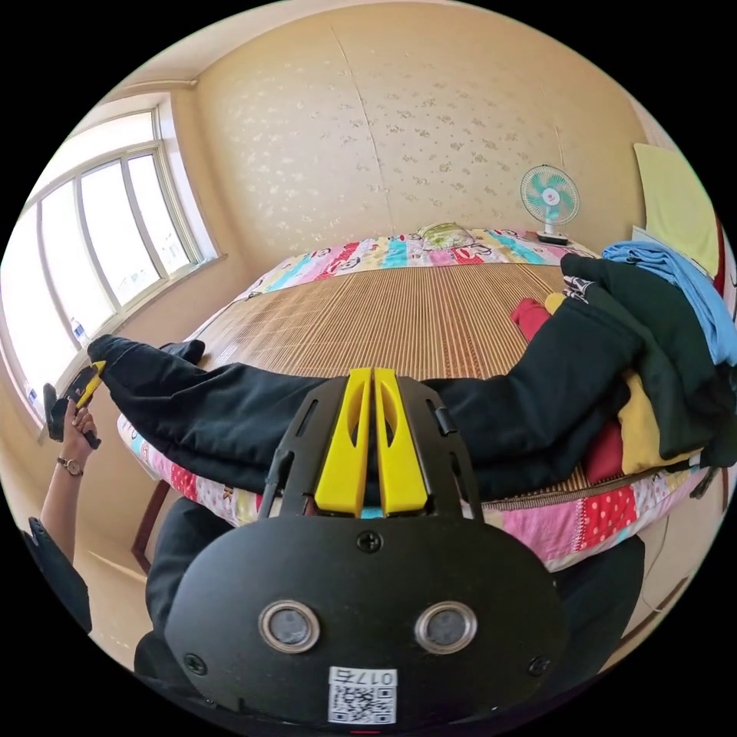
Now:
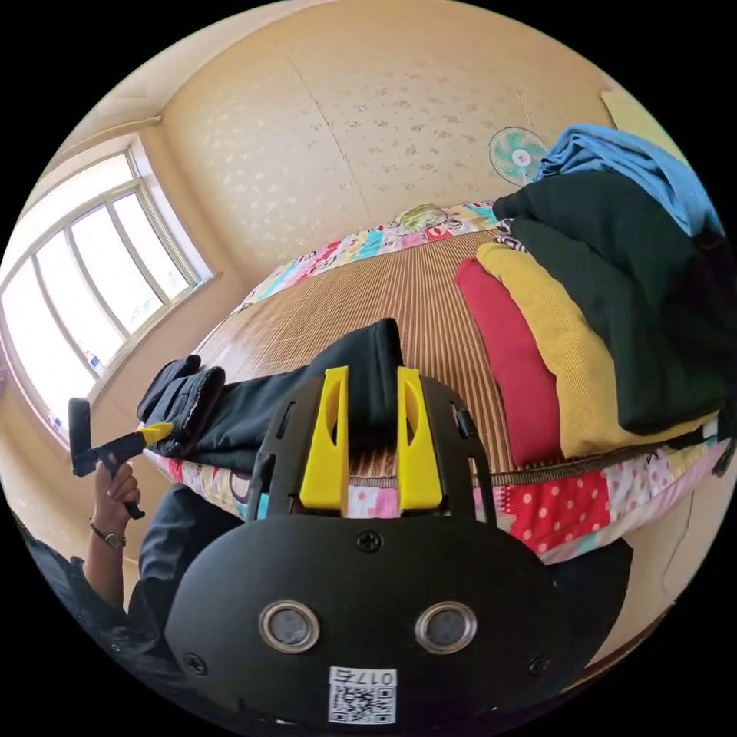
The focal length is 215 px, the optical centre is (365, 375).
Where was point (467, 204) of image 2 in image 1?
[488, 230]
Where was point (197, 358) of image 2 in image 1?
[201, 345]
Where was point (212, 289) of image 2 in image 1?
[214, 271]
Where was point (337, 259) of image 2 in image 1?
[361, 263]
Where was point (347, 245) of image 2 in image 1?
[367, 249]
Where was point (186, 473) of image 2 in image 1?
[202, 489]
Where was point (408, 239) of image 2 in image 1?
[436, 255]
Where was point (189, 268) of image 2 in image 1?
[193, 244]
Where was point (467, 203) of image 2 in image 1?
[489, 229]
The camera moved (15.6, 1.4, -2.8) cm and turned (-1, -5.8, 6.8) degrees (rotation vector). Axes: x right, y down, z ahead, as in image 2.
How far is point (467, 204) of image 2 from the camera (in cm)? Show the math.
In image 1: (488, 230)
Lens distortion: too large to triangulate
Estimated depth ≈ 106.6 cm
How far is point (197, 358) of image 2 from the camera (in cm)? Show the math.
In image 1: (201, 345)
Lens distortion: too large to triangulate
Estimated depth ≈ 72.3 cm
